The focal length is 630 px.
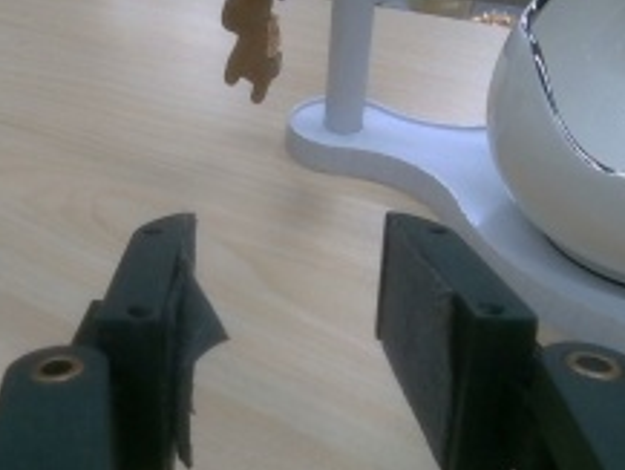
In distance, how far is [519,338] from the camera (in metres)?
0.077

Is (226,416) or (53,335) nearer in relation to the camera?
(226,416)

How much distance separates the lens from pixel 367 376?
22.0 cm

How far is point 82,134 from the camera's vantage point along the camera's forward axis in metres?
0.338

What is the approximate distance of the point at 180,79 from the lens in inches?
15.78

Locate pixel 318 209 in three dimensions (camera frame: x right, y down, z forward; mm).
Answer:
(2, -12, 295)

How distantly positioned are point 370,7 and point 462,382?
24.7 centimetres

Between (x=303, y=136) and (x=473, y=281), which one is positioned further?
(x=303, y=136)

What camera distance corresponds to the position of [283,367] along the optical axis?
8.64 inches

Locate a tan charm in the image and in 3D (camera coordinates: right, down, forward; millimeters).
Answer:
[252, 33], at (-28, -91, 280)

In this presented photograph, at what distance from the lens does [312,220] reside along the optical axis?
28.8cm

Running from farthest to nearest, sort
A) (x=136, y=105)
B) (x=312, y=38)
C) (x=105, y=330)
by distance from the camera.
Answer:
1. (x=312, y=38)
2. (x=136, y=105)
3. (x=105, y=330)

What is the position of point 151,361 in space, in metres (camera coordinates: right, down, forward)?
(-0.019, 0.015, 0.074)

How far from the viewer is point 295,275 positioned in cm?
25.8

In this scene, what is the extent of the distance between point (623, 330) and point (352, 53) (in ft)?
0.540

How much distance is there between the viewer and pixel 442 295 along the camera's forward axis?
0.273 ft

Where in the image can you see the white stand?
[488, 185]

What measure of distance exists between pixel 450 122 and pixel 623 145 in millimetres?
118

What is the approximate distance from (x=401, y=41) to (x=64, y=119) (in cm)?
25.4
